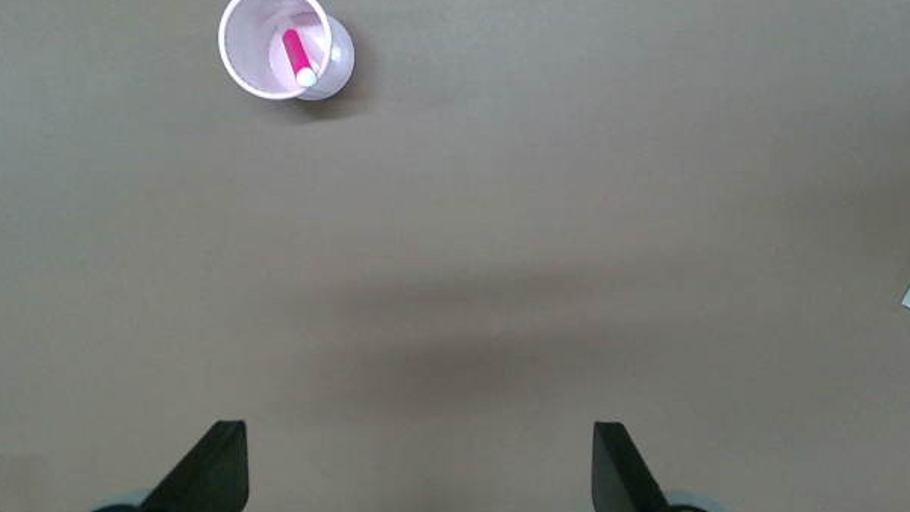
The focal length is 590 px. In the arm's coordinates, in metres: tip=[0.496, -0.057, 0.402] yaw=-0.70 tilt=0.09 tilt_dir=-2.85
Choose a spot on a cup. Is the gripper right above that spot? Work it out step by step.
Cup: pixel (267, 9)
Spot straight below the gripper: (468, 209)
Offset right in the picture ~ -0.168 m
Offset up in the picture ~ 0.184 m
Picture right, in the arm's axes = (cos(yaw), sin(yaw)) = (cos(-0.70), sin(-0.70)) = (0.765, -0.644)
Picture up, in the arm's axes = (-sin(yaw), cos(yaw)) = (0.644, 0.765)
Move = offset right * picture right + offset up * picture up = -0.168 * (0.765, -0.644) + 0.184 * (0.644, 0.765) = (-0.010, 0.249) m
New position = tip + move = (0.496, -0.057) + (-0.010, 0.249) = (0.486, 0.192) m
Length of the move = sqrt((-0.010)**2 + 0.249**2) = 0.249 m
Lined up (within 0.02 m)? 0.249 >= 0.02, so no
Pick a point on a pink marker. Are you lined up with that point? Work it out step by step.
Pink marker: pixel (305, 71)
Spot straight below the gripper: (468, 209)
Offset right in the picture ~ -0.118 m
Offset up in the picture ~ 0.125 m
Picture right, in the arm's axes = (cos(yaw), sin(yaw)) = (cos(-0.70), sin(-0.70)) = (0.765, -0.644)
Picture up, in the arm's axes = (-sin(yaw), cos(yaw)) = (0.644, 0.765)
Move = offset right * picture right + offset up * picture up = -0.118 * (0.765, -0.644) + 0.125 * (0.644, 0.765) = (-0.010, 0.172) m
New position = tip + move = (0.496, -0.057) + (-0.010, 0.172) = (0.486, 0.115) m
Length of the move = sqrt((-0.010)**2 + 0.172**2) = 0.172 m
Lined up (within 0.02 m)? 0.172 >= 0.02, so no
